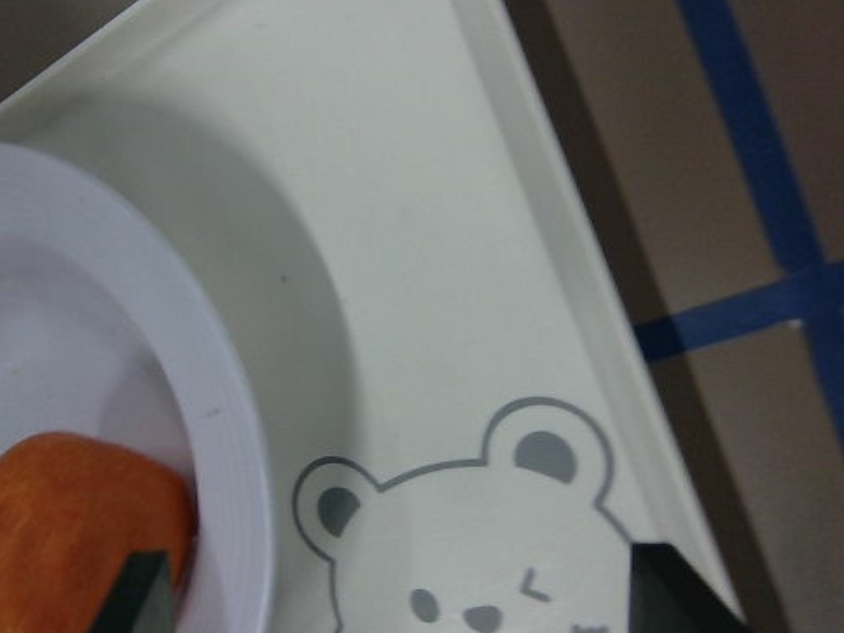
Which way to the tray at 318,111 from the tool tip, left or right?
I'd say left.
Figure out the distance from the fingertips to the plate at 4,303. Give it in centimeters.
About 18.8 centimeters.
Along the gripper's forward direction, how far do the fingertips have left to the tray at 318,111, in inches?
It's 3.5 inches.
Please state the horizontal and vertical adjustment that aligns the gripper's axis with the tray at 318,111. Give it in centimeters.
Go 1.7 centimeters to the left and 9.7 centimeters up.
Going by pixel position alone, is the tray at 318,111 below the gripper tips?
No.
